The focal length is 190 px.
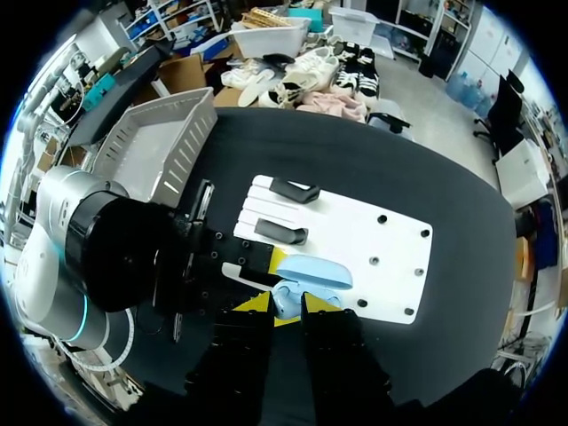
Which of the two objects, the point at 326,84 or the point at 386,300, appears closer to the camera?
the point at 386,300

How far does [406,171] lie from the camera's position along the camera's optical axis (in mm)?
273

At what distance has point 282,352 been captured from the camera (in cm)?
22.3

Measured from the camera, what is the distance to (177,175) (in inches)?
10.73

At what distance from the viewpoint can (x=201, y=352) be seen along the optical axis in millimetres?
227

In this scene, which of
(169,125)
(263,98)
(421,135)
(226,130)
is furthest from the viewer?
(421,135)

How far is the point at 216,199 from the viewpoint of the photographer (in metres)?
0.289

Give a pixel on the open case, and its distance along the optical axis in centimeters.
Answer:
(308, 278), 11.0 centimeters

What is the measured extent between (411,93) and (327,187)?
6.874ft

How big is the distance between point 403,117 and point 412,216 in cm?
144.7

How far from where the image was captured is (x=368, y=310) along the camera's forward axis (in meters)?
0.220

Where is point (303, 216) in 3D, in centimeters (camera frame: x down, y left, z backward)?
(-0.8, -2.2, -26.0)

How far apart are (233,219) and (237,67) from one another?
854 mm

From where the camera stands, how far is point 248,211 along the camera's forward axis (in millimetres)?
270

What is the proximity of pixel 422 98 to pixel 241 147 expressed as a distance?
7.154 feet

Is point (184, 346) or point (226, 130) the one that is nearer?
point (184, 346)

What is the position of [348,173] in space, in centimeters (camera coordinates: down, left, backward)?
(-7.8, -9.6, -28.0)

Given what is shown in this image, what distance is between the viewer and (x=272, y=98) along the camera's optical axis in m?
0.579
